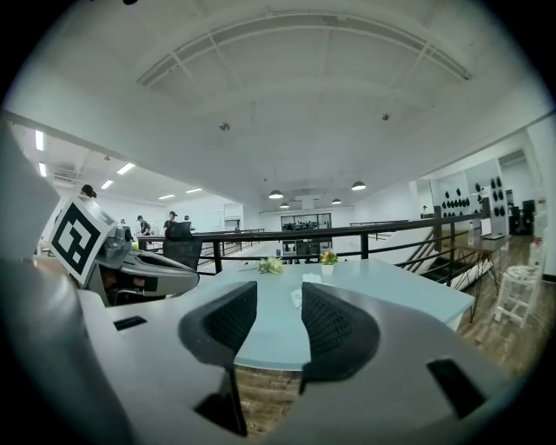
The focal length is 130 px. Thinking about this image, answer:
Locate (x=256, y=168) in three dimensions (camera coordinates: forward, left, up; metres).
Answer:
(4.403, 0.800, 1.826)

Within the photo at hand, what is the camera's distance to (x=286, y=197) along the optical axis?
6.633 m

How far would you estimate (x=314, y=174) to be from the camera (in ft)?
16.860

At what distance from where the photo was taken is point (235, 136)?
112.17 inches

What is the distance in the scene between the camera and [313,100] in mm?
2071

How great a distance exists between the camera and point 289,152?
3.794m

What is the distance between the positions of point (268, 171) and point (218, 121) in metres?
2.673

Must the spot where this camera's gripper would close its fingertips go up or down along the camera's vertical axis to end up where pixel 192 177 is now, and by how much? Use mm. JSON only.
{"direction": "up", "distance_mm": 1073}

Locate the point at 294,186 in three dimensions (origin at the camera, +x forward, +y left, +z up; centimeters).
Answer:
(603.9, -68.9, 158.1)

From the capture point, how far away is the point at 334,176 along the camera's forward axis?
17.025 ft

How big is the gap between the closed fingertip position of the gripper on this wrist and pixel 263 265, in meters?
0.767

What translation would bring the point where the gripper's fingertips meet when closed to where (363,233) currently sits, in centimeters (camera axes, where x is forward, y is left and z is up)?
(90.4, -72.9, -6.2)

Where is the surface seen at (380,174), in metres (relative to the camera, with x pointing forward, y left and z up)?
(3.730, -3.464, 1.575)

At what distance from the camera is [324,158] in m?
4.139

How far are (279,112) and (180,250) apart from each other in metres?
3.071

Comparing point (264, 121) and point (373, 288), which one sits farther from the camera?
point (264, 121)

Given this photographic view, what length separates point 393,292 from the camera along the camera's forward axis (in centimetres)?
39.6

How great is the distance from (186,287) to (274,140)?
3812mm

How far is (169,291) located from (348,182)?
641.4 cm

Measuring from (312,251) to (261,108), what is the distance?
284.06 inches

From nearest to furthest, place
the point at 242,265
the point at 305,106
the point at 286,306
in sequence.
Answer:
1. the point at 286,306
2. the point at 242,265
3. the point at 305,106

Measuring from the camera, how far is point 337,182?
5.544 m

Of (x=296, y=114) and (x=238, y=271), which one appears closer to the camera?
(x=238, y=271)

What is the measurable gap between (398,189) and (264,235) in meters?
4.671

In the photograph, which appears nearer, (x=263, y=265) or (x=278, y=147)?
(x=263, y=265)

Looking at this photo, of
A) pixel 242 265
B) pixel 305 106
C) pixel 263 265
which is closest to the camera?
pixel 263 265

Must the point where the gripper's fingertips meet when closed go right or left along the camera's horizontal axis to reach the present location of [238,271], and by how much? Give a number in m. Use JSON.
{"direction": "left", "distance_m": 0.280}
